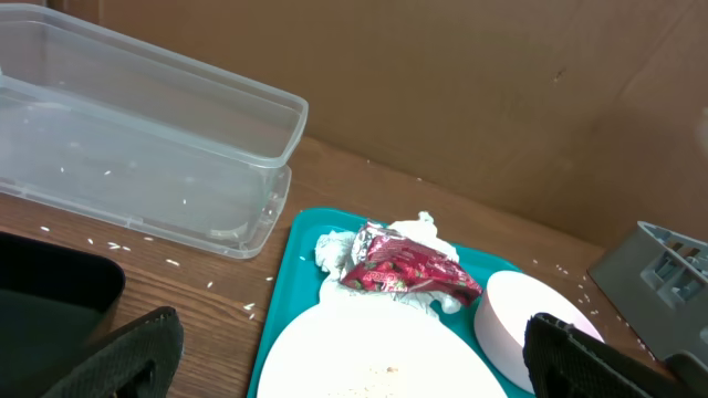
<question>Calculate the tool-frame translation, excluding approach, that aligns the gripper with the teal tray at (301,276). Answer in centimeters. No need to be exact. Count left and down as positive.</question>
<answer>5, 14</answer>
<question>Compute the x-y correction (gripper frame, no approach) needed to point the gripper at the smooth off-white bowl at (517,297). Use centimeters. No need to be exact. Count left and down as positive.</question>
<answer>-15, 16</answer>
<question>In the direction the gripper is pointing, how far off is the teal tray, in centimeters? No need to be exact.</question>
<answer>20</answer>
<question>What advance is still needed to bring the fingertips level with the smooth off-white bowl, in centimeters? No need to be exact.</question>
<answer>19</answer>
